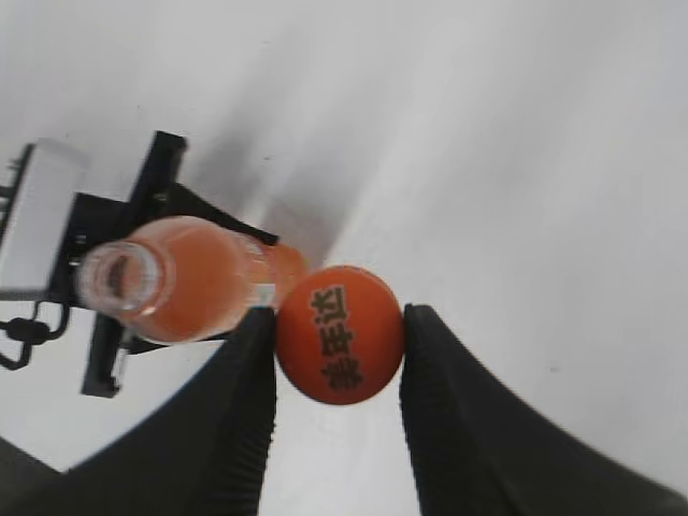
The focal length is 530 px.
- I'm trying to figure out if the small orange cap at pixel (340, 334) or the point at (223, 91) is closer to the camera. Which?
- The small orange cap at pixel (340, 334), it seems.
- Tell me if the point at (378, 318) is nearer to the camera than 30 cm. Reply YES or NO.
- YES
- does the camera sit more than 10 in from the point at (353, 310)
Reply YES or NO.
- NO
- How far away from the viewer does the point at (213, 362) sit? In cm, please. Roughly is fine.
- Estimated at 9 cm.
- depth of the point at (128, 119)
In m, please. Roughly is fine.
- Looks like 0.46 m.
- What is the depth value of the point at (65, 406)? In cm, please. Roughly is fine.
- 44 cm.
